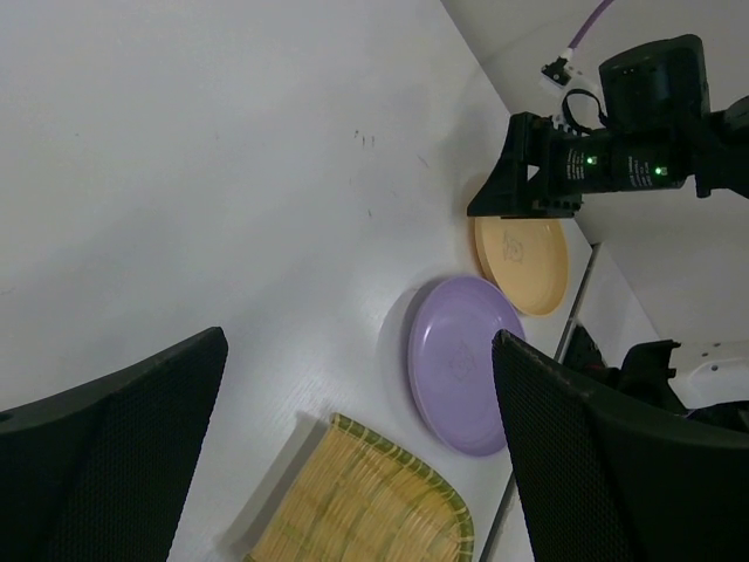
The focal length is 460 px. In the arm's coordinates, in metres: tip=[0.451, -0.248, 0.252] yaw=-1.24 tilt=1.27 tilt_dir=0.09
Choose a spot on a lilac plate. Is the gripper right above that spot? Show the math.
Lilac plate: pixel (461, 315)
Spot straight below the gripper: (166, 385)
Error right in the picture ≈ 0.309 m
Error up in the picture ≈ 0.100 m
Picture right, in the arm's axes = (cos(yaw), sin(yaw)) = (cos(-1.24), sin(-1.24)) = (0.325, -0.946)
Picture up, in the arm's axes = (-sin(yaw), cos(yaw)) = (0.946, 0.325)
Move = error right × picture right + error up × picture up = 0.309 × (0.325, -0.946) + 0.100 × (0.946, 0.325) = (0.195, -0.260) m
New position = tip + move = (0.451, -0.248) + (0.195, -0.260) = (0.646, -0.508) m
Distance to move = √(0.195² + (-0.260)²) = 0.325 m
Lined up (within 0.02 m)? 0.325 ≥ 0.02, so no
